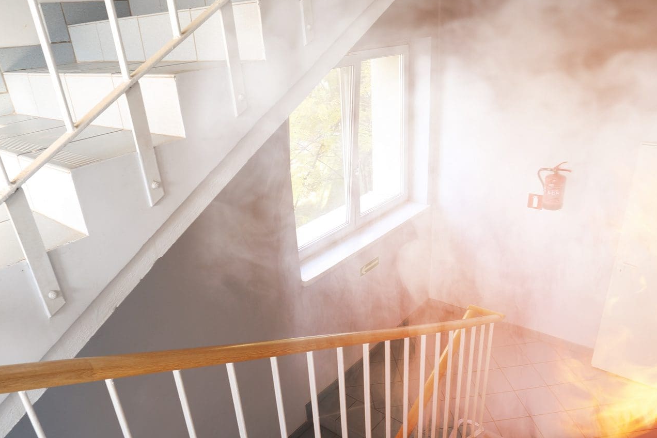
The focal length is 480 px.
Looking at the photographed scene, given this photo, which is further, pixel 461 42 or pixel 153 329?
pixel 461 42

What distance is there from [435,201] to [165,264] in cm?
291

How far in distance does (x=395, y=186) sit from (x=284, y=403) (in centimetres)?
221

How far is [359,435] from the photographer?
336 centimetres

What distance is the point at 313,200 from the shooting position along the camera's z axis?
367 cm

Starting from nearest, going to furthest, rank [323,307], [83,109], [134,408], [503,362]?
[83,109], [134,408], [323,307], [503,362]

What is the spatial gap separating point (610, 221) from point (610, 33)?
1342 millimetres

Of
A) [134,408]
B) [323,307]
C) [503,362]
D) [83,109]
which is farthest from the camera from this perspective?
[503,362]

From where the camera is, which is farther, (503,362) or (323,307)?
(503,362)

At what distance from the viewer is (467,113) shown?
4182 mm

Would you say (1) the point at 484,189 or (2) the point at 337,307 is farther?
(1) the point at 484,189

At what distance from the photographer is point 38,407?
6.49 ft

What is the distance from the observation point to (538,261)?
4179mm

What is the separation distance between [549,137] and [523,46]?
28.0 inches

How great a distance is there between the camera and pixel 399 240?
4.22m

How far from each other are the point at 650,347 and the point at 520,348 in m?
0.99

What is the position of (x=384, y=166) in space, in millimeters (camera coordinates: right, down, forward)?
(507, -464, 4442)

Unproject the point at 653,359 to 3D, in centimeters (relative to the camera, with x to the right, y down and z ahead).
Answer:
(257, 112, 376)

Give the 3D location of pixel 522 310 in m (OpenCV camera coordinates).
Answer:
(1.79, 0.86, 4.42)

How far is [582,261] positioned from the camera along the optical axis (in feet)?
12.9

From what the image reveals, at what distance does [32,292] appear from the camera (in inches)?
44.5

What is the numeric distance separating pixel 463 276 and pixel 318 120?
7.16 feet

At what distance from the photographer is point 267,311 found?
298 cm
